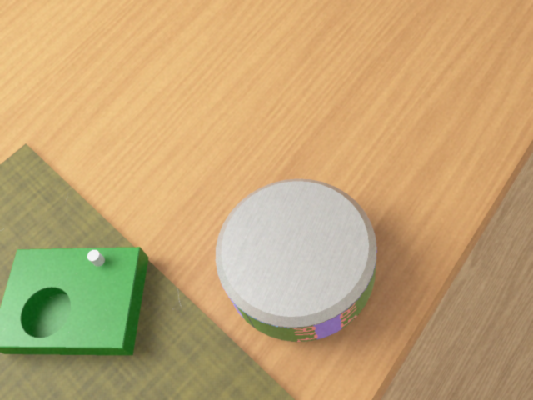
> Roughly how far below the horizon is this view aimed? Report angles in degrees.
59 degrees
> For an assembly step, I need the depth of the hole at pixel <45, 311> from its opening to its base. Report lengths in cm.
1 centimetre
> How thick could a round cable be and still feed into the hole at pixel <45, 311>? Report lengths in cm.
3 centimetres
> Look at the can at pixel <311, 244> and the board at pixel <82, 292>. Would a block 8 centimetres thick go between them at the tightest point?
no
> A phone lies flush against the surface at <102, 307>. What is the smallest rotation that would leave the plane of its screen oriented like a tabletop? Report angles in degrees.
0 degrees
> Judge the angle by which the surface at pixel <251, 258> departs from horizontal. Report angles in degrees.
0 degrees
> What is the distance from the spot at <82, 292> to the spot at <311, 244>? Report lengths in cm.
13 centimetres
